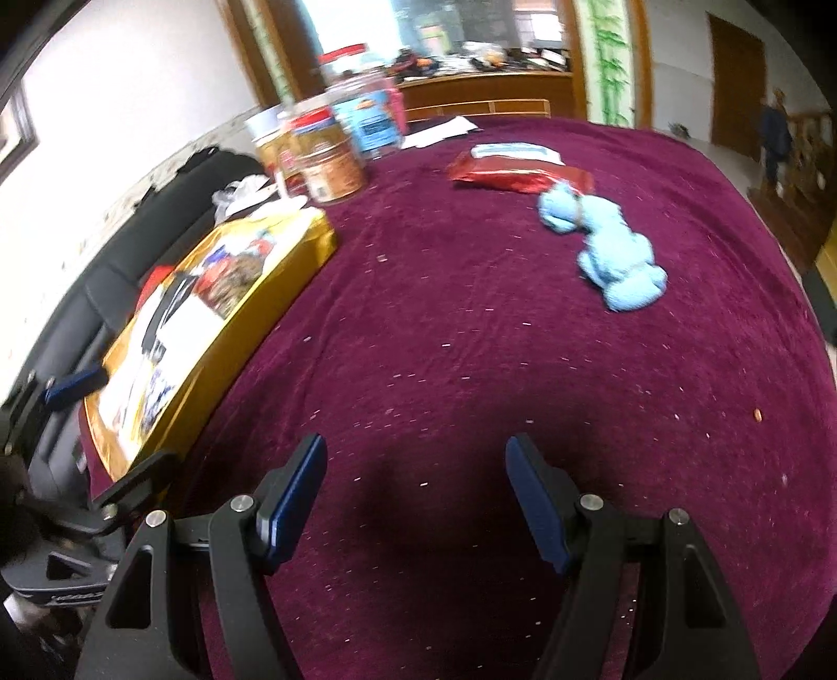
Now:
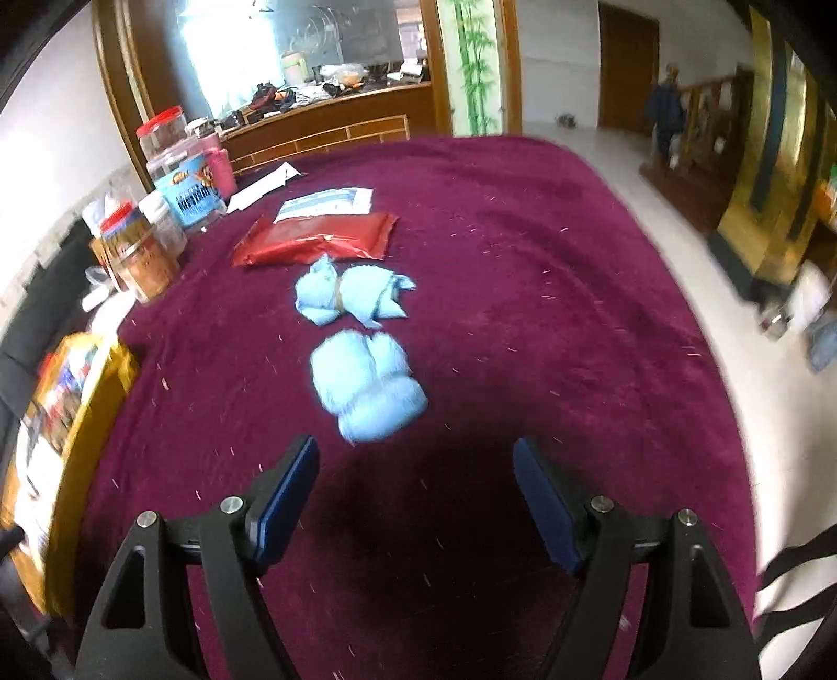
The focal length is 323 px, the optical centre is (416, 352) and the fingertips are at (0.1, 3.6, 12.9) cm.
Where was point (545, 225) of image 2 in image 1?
[703, 206]
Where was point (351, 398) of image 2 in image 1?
[628, 268]
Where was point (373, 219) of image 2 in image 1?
[576, 171]
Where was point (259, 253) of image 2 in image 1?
[478, 174]
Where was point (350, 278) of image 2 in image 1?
[588, 201]
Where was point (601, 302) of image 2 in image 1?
[748, 267]
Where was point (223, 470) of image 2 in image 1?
[479, 325]
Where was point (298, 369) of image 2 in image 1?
[547, 259]
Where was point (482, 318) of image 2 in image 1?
[676, 255]
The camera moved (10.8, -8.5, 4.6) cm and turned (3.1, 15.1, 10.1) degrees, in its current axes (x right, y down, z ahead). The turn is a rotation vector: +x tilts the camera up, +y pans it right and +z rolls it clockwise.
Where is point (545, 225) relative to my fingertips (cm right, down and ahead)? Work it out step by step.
Same point in image 1: (703, 206)
Lens distortion: too large to triangulate
Depth ≈ 28.6 cm
Right of the camera ≈ 12.9 cm
Down from the camera ≈ -12.7 cm
Offset = (right, down, depth) − fingertips = (12.9, -12.7, 28.6) − (0.1, 3.6, 12.9) = (12.8, -16.3, 15.7) cm
Between the fingers? no
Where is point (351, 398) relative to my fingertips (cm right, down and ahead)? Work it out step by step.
Same point in image 1: (628, 268)
Lens distortion: too large to triangulate
Depth ≈ 16.1 cm
Right of the camera = (x − centre x) × depth / focal length = (351 − 416) × 16.1 / 323 = -3.2 cm
Down from the camera = (y − centre y) × depth / focal length = (398 − 352) × 16.1 / 323 = 2.3 cm
Offset = (right, down, depth) − fingertips = (-3.2, 2.3, 16.1) − (0.1, 3.6, 12.9) = (-3.3, -1.3, 3.2) cm
Between the fingers? no
